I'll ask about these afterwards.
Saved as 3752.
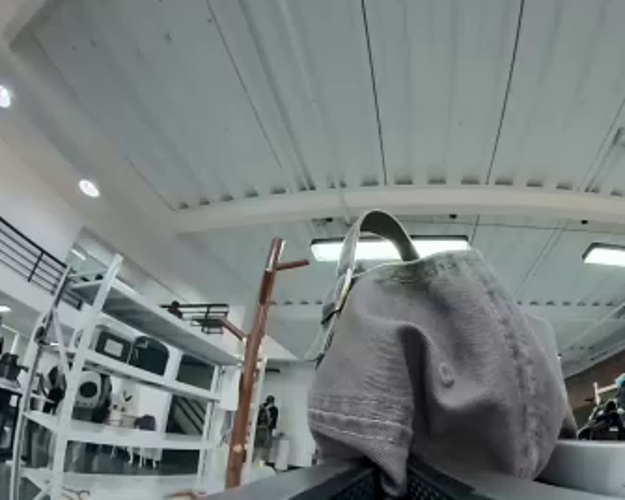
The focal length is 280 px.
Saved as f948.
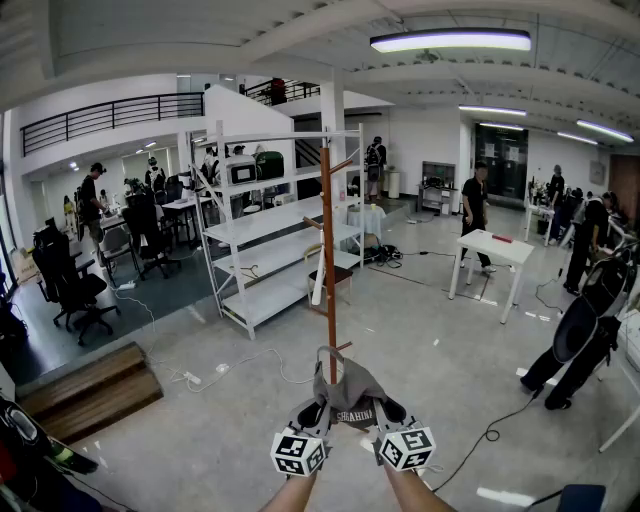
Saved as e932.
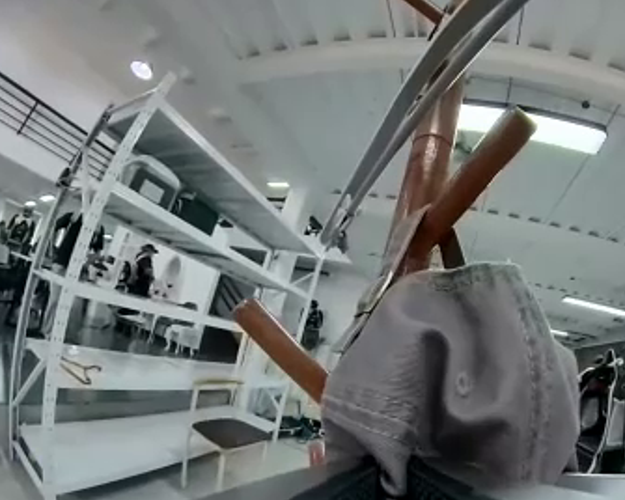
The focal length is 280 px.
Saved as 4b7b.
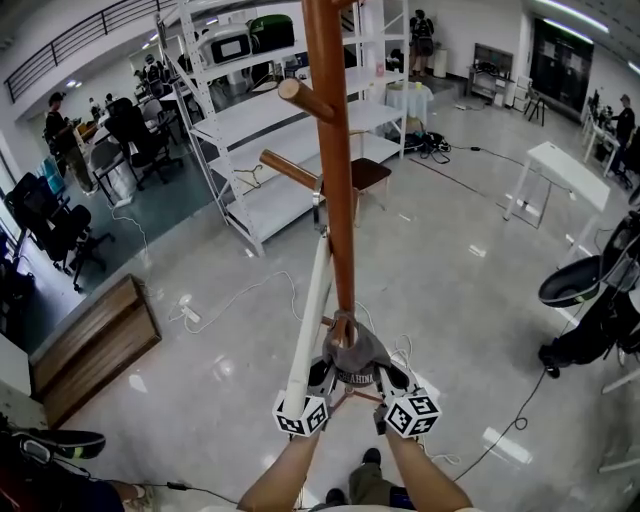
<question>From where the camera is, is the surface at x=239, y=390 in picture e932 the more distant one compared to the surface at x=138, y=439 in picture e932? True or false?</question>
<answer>True</answer>
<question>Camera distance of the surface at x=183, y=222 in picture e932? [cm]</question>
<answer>147</answer>
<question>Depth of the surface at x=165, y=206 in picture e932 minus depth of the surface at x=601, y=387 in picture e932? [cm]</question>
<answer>75</answer>
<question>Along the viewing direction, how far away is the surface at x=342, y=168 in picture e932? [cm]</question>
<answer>325</answer>
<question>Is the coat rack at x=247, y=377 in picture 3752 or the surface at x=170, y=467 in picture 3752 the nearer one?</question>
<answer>coat rack at x=247, y=377 in picture 3752</answer>
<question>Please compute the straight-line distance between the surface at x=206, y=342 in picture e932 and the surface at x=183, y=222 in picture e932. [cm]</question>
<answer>335</answer>
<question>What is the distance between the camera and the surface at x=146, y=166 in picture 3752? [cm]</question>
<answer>235</answer>
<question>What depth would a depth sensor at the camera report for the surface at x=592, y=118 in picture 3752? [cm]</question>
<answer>116</answer>
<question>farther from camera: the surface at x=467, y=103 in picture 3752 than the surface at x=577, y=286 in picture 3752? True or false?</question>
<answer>False</answer>
